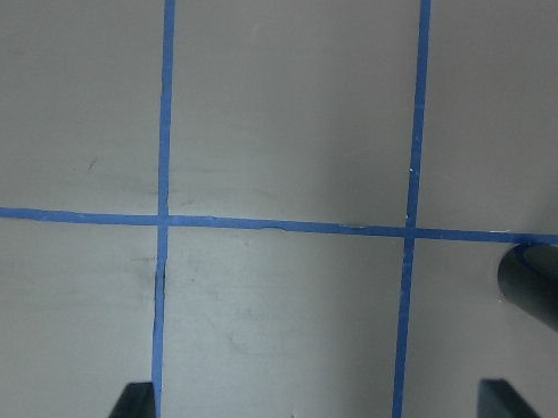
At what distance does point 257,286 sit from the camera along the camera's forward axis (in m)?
0.52

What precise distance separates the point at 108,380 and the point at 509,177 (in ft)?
1.45

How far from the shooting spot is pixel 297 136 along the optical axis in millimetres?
505

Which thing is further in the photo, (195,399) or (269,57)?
(195,399)

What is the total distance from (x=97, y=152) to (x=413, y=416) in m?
0.41

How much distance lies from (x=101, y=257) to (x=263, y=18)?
0.28 metres

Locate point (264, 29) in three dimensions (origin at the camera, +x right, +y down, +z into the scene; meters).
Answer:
(-0.013, -0.170, 0.495)

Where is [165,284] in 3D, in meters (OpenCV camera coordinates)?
(-0.112, 0.074, 0.519)

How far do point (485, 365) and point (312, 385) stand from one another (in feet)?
0.57

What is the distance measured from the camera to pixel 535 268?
45.5 centimetres

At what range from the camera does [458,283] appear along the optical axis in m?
0.52

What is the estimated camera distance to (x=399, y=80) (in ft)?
1.64

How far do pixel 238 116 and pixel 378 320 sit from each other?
24.2 cm

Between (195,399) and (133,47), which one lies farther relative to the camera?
(195,399)

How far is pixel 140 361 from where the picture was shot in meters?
0.53

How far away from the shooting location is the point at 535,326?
524 mm

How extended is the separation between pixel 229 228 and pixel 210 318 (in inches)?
3.62

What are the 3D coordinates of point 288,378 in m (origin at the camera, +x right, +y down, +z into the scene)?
(0.010, 0.169, 0.528)

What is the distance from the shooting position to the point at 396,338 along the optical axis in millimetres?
524

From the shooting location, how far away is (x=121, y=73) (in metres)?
0.50
